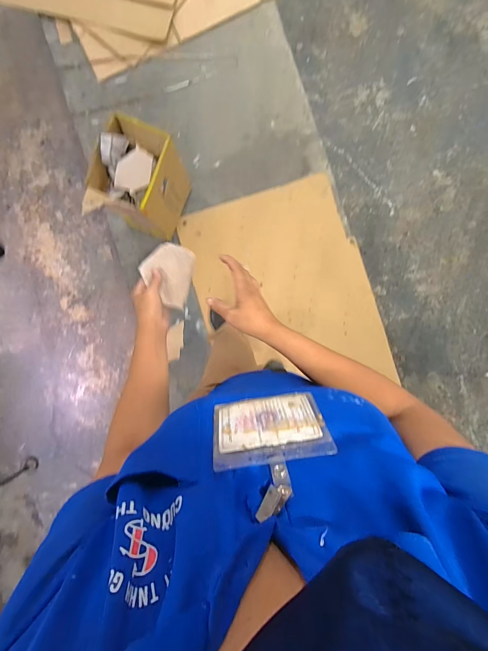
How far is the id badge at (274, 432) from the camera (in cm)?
28.5
